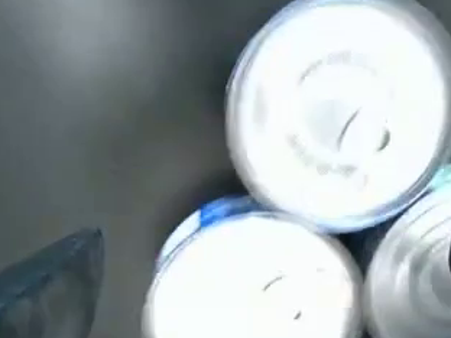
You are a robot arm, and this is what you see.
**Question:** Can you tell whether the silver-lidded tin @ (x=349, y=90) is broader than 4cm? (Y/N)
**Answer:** Y.

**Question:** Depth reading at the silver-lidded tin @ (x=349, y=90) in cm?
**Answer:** It's roughly 16.9cm from the lens.

